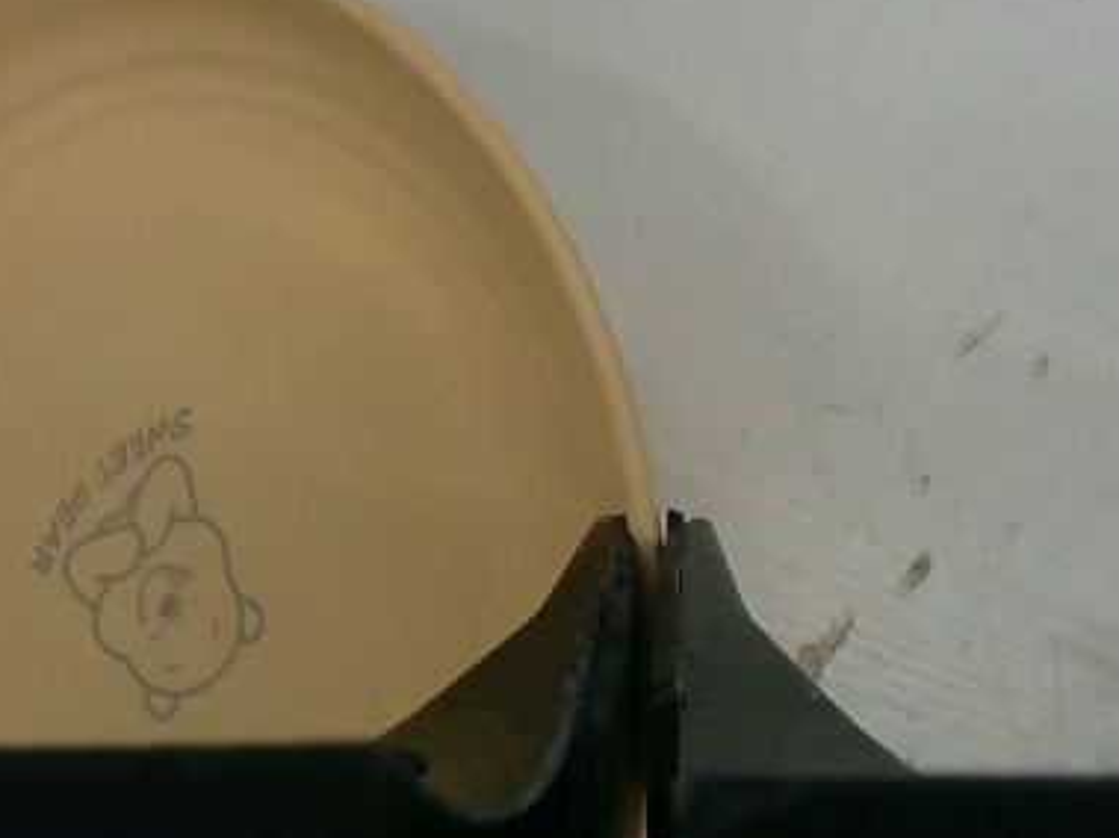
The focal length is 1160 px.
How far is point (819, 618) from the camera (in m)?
0.249
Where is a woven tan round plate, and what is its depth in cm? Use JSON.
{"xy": [193, 405], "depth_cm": 16.9}
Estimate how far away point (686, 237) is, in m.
0.260
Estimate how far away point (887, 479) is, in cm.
25.5
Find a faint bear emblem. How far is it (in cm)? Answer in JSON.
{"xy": [152, 579], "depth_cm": 17.0}
